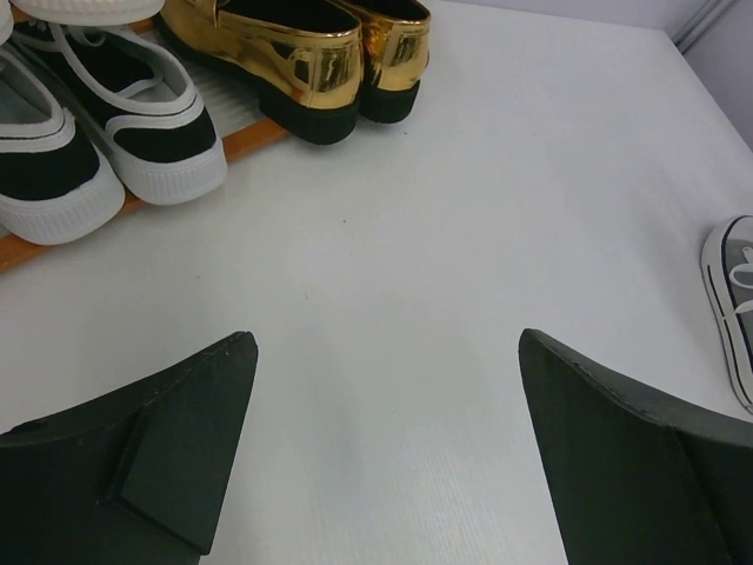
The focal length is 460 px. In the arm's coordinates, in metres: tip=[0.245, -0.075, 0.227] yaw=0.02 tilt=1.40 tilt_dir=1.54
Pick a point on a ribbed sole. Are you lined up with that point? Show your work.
Ribbed sole: pixel (59, 220)
Where the gripper would land if it went straight down: (302, 453)
Gap right in the image ≈ -0.177 m
Gap up in the image ≈ 0.123 m
Image right, in the arm's axes = (cos(yaw), sin(yaw)) = (cos(0.02), sin(0.02)) = (1.000, 0.020)
Image up, in the arm's axes = (-sin(yaw), cos(yaw)) = (-0.020, 1.000)
Move = gap right × image right + gap up × image up = -0.177 × (1.000, 0.020) + 0.123 × (-0.020, 1.000) = (-0.179, 0.119) m
Target = tip + move = (0.245, -0.075) + (-0.179, 0.119) = (0.066, 0.044) m
Distance to move = √((-0.179)² + 0.119²) = 0.215 m
Lined up (within 0.02 m)? 0.215 ≥ 0.02, so no
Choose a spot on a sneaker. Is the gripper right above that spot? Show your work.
Sneaker: pixel (139, 105)
Where the gripper would land if it went straight down: (302, 453)
Gap right in the image ≈ -0.135 m
Gap up in the image ≈ 0.183 m
Image right, in the arm's axes = (cos(yaw), sin(yaw)) = (cos(0.02), sin(0.02)) = (1.000, 0.020)
Image up, in the arm's axes = (-sin(yaw), cos(yaw)) = (-0.020, 1.000)
Move = gap right × image right + gap up × image up = -0.135 × (1.000, 0.020) + 0.183 × (-0.020, 1.000) = (-0.139, 0.180) m
Target = tip + move = (0.245, -0.075) + (-0.139, 0.180) = (0.106, 0.105) m
Distance to move = √((-0.139)² + 0.180²) = 0.227 m
Lined up (within 0.02 m)? 0.227 ≥ 0.02, so no
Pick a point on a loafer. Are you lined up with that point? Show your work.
Loafer: pixel (294, 50)
Where the gripper would land if it went straight down: (302, 453)
Gap right in the image ≈ -0.047 m
Gap up in the image ≈ 0.284 m
Image right, in the arm's axes = (cos(yaw), sin(yaw)) = (cos(0.02), sin(0.02)) = (1.000, 0.020)
Image up, in the arm's axes = (-sin(yaw), cos(yaw)) = (-0.020, 1.000)
Move = gap right × image right + gap up × image up = -0.047 × (1.000, 0.020) + 0.284 × (-0.020, 1.000) = (-0.053, 0.283) m
Target = tip + move = (0.245, -0.075) + (-0.053, 0.283) = (0.192, 0.208) m
Distance to move = √((-0.053)² + 0.283²) = 0.288 m
Lined up (within 0.02 m)? 0.288 ≥ 0.02, so no
